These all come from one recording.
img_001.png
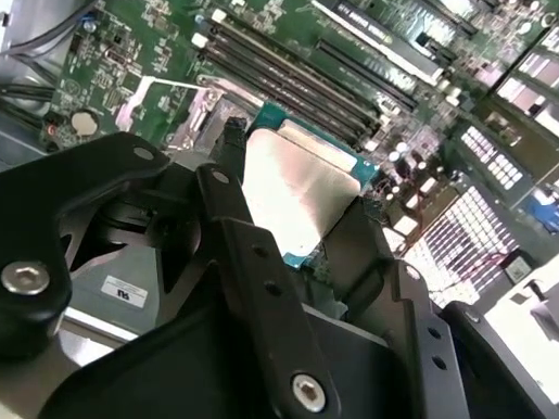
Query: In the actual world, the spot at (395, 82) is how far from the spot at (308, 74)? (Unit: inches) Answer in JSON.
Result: {"estimate_in": 2.6}
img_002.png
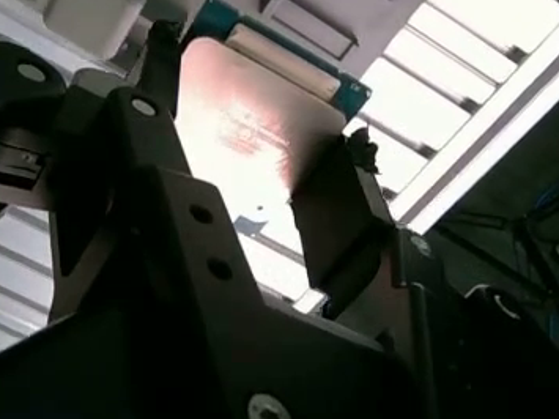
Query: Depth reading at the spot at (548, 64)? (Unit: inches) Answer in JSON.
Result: {"estimate_in": 15.2}
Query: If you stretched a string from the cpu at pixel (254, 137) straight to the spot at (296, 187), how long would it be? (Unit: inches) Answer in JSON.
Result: {"estimate_in": 0.7}
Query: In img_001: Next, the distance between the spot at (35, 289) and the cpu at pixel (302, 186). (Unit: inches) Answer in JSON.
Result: {"estimate_in": 3.9}
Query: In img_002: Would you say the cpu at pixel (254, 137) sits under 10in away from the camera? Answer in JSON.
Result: {"estimate": true}
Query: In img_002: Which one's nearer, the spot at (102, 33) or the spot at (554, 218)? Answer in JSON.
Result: {"estimate": "spot at (102, 33)"}
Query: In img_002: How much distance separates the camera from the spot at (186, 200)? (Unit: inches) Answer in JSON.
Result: {"estimate_in": 3.4}
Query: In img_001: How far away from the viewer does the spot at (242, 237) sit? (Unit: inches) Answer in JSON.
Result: {"estimate_in": 3.4}
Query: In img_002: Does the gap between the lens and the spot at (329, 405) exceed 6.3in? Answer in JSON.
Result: {"estimate": false}
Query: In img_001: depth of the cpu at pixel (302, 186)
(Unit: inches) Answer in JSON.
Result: {"estimate_in": 5.8}
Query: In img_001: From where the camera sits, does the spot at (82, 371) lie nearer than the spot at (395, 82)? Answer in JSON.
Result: {"estimate": true}
